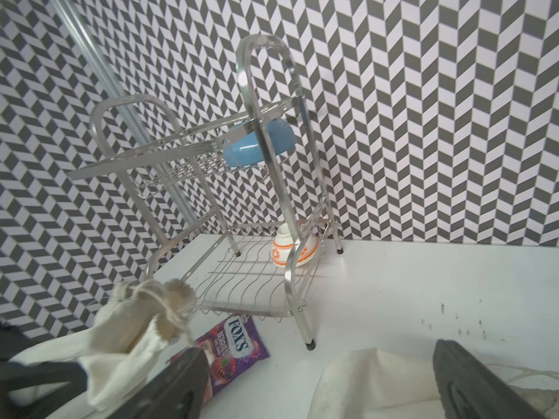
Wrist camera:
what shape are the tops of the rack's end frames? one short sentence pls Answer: They're rounded arches, like upside-down U shapes.
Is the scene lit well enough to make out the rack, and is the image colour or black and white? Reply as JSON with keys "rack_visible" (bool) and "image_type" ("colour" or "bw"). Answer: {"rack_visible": true, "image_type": "colour"}
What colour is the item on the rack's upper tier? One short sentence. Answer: It's light blue.
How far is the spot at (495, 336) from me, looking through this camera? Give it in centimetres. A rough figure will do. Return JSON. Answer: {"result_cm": 30}
